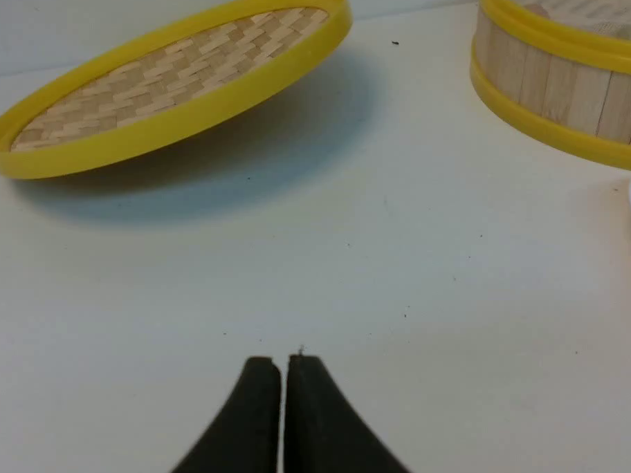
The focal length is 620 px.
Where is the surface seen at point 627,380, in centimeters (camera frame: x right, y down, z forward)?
(13.0, 6.0, 27.2)

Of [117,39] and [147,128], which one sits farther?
[117,39]

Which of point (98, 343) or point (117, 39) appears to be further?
point (117, 39)

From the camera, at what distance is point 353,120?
0.441 metres

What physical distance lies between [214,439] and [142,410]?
20.5cm

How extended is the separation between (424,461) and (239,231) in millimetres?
168

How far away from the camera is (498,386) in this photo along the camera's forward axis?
27.2cm

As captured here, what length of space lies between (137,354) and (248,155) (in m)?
0.170

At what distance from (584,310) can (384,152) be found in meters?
0.161

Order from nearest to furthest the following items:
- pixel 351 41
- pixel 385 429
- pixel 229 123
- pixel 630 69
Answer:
pixel 385 429 → pixel 630 69 → pixel 229 123 → pixel 351 41

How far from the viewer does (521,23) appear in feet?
1.244

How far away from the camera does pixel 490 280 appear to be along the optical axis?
0.319 meters

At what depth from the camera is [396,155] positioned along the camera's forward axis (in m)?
0.406

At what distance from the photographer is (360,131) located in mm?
430

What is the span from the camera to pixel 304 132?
0.434 meters

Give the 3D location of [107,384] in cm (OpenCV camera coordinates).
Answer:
(-9.6, 6.8, 28.3)

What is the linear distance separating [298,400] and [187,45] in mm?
456

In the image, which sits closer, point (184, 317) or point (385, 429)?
point (385, 429)

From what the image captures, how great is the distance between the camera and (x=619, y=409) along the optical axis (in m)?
0.261

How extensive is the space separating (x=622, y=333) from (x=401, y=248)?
0.360 feet

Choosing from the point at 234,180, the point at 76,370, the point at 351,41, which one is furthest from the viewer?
the point at 351,41

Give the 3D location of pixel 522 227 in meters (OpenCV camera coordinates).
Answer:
(0.111, -0.005, 0.348)

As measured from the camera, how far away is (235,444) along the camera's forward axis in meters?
0.082
